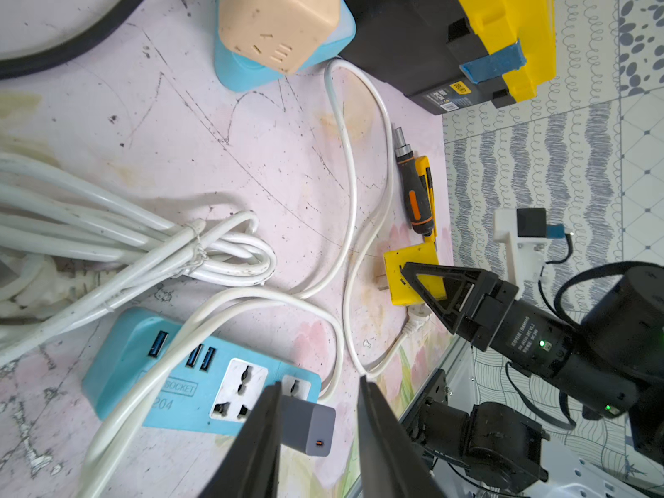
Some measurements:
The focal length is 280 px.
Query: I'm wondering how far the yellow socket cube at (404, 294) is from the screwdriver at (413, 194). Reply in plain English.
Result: About 0.147 metres apart.
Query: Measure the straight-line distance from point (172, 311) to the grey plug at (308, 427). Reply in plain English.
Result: About 0.115 metres, straight-line.
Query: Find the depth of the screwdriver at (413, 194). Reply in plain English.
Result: 0.418 metres from the camera.
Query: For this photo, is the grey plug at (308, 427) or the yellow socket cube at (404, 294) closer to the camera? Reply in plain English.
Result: That would be the grey plug.
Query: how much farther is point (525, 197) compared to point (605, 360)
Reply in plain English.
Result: 0.346 metres.
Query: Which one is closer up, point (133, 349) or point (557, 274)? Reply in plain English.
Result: That's point (133, 349).
